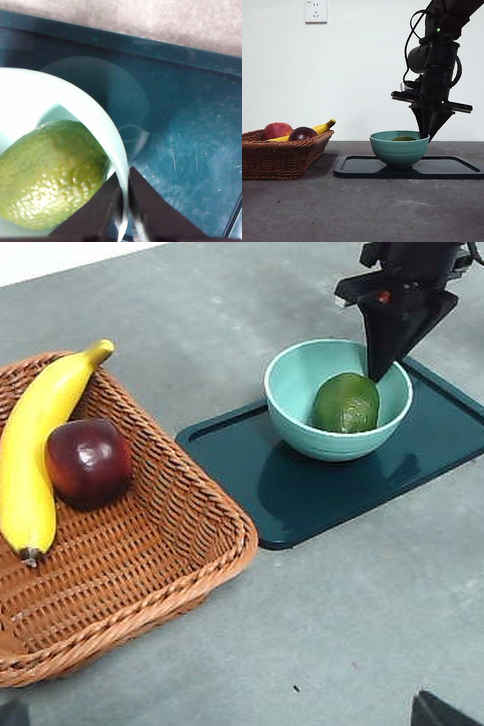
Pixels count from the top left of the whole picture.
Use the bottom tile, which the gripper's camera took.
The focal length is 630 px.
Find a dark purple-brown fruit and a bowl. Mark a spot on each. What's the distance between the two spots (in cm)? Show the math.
Dark purple-brown fruit: pixel (89, 460), depth ≈ 45.9 cm
Bowl: pixel (296, 381), depth ≈ 55.5 cm
Difference across the image ≈ 18.3 cm
Depth difference = 55.5 - 45.9 = 9.6 cm
Distance = √(difference across the image² + depth difference²) = √(18.3² + 9.6²) = 20.7 cm
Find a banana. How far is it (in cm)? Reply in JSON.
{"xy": [33, 436], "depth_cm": 48.9}
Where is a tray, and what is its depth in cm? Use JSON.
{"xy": [324, 492], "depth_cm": 52.1}
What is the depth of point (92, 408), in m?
0.539
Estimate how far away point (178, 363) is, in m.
0.654
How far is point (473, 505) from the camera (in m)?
0.514
